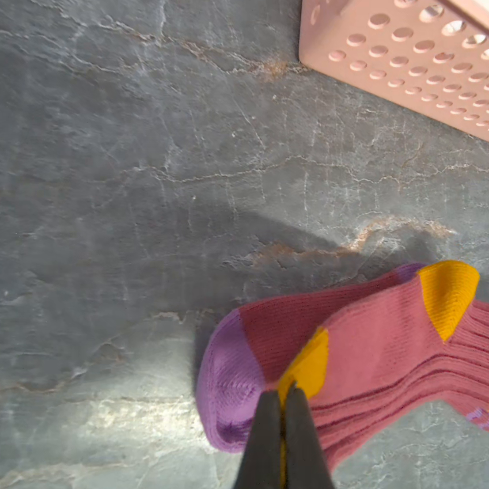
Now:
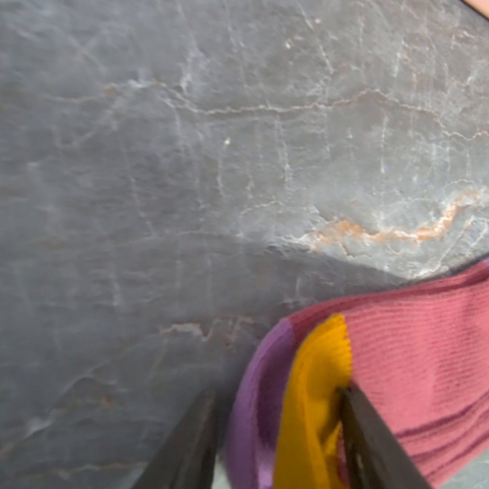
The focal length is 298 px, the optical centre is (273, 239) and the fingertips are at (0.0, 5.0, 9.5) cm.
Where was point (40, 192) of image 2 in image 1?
[83, 234]
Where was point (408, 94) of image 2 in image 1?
[323, 156]
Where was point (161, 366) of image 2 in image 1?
[152, 339]
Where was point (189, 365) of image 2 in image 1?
[170, 339]
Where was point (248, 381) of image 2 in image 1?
[209, 352]
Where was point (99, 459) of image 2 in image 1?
[113, 396]
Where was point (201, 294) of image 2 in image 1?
[178, 294]
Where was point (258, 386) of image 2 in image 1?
[217, 358]
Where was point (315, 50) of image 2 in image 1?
[252, 136]
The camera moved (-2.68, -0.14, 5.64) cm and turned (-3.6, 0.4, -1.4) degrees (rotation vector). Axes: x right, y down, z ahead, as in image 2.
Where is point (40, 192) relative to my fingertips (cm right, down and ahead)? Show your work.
In image 1: (83, 234)
Lens distortion: small
Corrected for the turn = (83, 234) rotated by (3.6, -0.4, 1.4) degrees = (80, 210)
Disparity in x = 80 - 40 = 40 px
Pixels from centre = 80 - 273 = -193 px
Depth = (focal length × move right - pixels from centre × move ahead) / disparity = (298 × (-2.68) - (-193) × 5.64) / 40 = (-798.64 - (-1088.52)) / 40 = 289.88 / 40 = 7.2 cm
Right of the camera = (x - centre x) × depth / focal length = (40 - 273) × 7.2 / 298 = -5.6 cm
Down from the camera = (y - centre y) × depth / focal length = (192 - 239) × 7.2 / 298 = -1.1 cm
Offset = (right, down, depth) - fingertips = (-5.6, -1.1, 7.2) - (0.0, 5.0, 9.5) = (-5.6, -6.1, -2.3) cm
If I closed now, would that point be between the fingertips? no
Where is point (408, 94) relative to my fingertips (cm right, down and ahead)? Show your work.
In image 1: (323, 156)
Lens distortion: small
Corrected for the turn = (323, 156) rotated by (3.6, -0.4, 1.4) degrees = (324, 137)
Disparity in x = 324 - 408 = -84 px
Pixels from centre = 324 - 273 = 51 px
Depth = (focal length × move right - pixels from centre × move ahead) / disparity = (298 × (-2.68) - 51 × 5.64) / (-84) = (-798.64 - 287.64) / (-84) = -1086.28 / (-84) = 12.9 cm
Right of the camera ≈ 5.9 cm
Down from the camera ≈ -5.9 cm
Offset = (right, down, depth) - fingertips = (5.9, -5.9, 12.9) - (0.0, 5.0, 9.5) = (5.9, -10.9, 3.4) cm
If I closed now, would that point be between the fingertips? no
